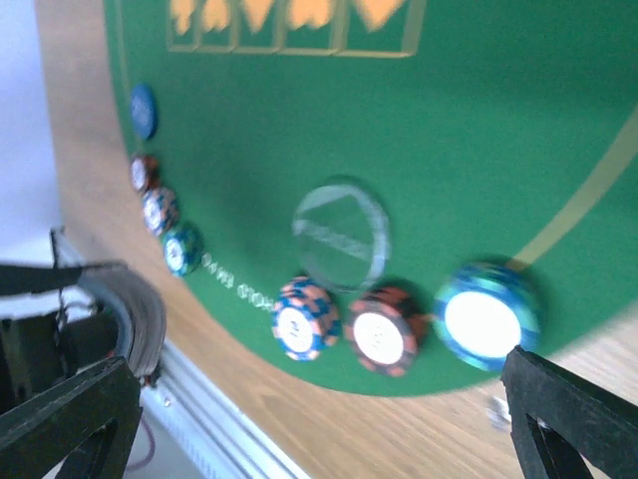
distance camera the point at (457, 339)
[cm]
Roughly 16.7 cm.
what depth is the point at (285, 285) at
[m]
Roughly 0.245 m.
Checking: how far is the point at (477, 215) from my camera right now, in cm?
Roughly 16.6 cm.
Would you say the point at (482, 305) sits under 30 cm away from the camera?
Yes.
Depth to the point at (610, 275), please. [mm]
Roughly 137 mm.
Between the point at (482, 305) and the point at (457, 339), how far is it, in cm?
Roughly 2.1 cm.
